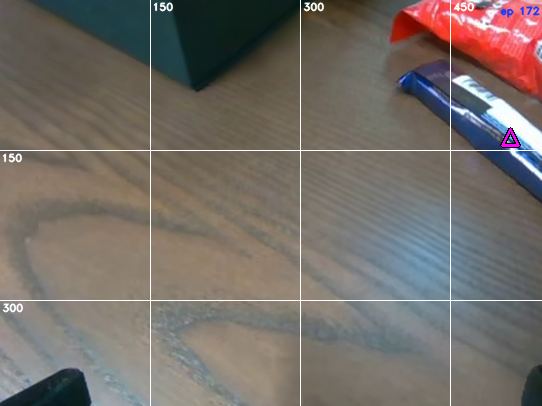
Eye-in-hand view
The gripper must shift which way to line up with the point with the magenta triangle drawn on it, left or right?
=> right
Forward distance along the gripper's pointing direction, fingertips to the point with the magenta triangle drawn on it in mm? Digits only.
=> 160
